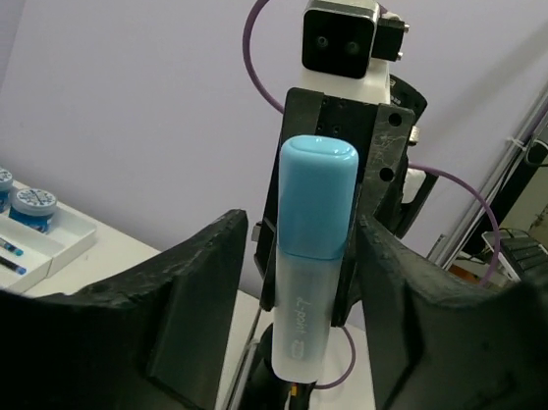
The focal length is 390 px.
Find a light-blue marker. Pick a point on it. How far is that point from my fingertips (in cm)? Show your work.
Where the fingertips would meet: pixel (298, 221), depth: about 14.9 cm
Light-blue marker: pixel (317, 165), depth: about 11.0 cm
Forward = object depth - fingertip depth = 11.0 - 14.9 = -3.9 cm
Right of the fingertips: about 0.7 cm
Down from the fingertips: about -2.0 cm
Straight-line distance = sqrt(forward^2 + right^2 + down^2) = sqrt((-3.9)^2 + 0.7^2 + (-2.0)^2) = 4.4 cm
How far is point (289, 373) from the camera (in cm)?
16.0
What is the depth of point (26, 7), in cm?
76.3
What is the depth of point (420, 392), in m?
0.07
